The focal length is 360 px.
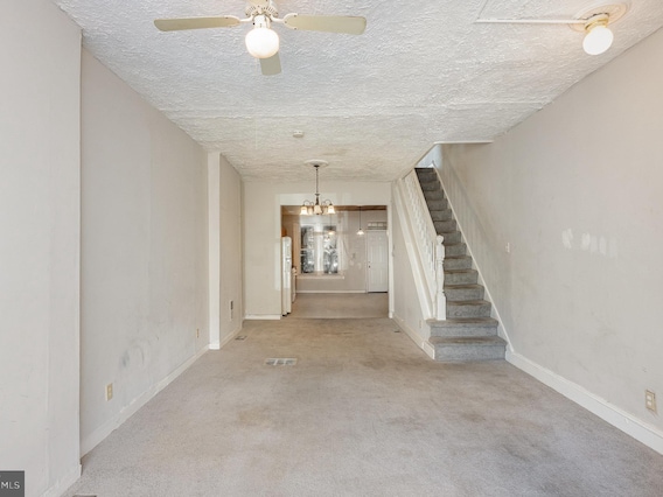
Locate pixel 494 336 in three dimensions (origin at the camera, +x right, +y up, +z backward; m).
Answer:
(2.04, -1.11, -4.57)

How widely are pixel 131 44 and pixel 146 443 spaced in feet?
8.91

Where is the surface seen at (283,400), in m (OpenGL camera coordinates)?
(-0.44, -1.37, -3.18)

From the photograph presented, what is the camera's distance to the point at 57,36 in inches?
75.2

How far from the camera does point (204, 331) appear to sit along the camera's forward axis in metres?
4.68

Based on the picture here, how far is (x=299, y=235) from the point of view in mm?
13273

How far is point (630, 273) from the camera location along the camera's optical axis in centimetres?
264

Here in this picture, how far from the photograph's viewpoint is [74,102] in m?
2.03

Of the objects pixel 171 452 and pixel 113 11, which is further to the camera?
pixel 171 452

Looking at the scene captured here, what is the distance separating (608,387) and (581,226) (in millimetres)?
1297

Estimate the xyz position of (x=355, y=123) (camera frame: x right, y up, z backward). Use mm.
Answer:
(252, 1358, -3859)

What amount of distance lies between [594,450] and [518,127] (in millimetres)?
3119

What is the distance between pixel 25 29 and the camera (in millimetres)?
1692

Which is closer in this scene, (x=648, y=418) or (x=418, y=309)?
(x=648, y=418)

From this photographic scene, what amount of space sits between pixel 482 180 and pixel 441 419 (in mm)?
3358

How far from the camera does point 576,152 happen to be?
124 inches

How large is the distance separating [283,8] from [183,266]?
289 centimetres

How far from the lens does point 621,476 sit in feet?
7.07

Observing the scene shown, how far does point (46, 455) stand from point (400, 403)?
2.52 meters

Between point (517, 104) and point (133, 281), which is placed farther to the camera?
point (517, 104)

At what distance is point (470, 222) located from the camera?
551 centimetres

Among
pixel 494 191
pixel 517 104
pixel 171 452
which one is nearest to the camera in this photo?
pixel 171 452

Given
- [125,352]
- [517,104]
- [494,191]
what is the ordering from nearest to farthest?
1. [125,352]
2. [517,104]
3. [494,191]
